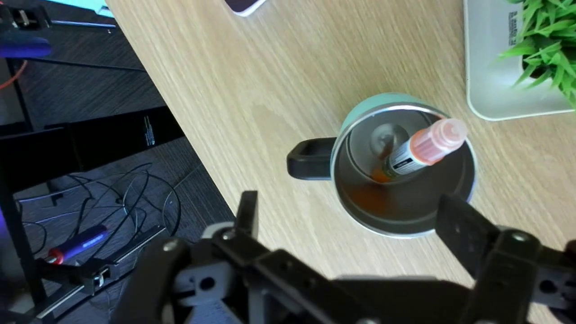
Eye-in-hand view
Prompt: Report the depth value at pixel <375, 88>. Report lengths in cm. Return JSON.
Response: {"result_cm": 29.8}

Prompt: How far does the camera sit from pixel <357, 209>? Report lengths in cm. Return JSON.
Response: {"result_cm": 23.3}

Prompt: Which is nearer in depth, the orange marker near <423, 149> or pixel <501, 116>? Return JSON.
Response: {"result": "orange marker near <423, 149>"}

Prompt: Any idea how far the orange marker near <423, 149> is from pixel <357, 209>? Report lengths in cm. Return JSON.
Response: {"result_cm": 6.3}

Prompt: Next, the distance between pixel <69, 207> and pixel <375, 88>. Report lengths in cm. Return JSON.
Response: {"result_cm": 134.5}

Prompt: So how far away from us is pixel <69, 207> in this picture? Report lengths in cm. Return JSON.
Response: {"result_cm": 126.0}

Prompt: Depth to pixel <162, 37>, please. Report lengths in cm. Return JSON.
Response: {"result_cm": 32.9}

Prompt: Camera-to-pixel <45, 207> range? Report lengths in cm. Return JSON.
Response: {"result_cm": 127.9}

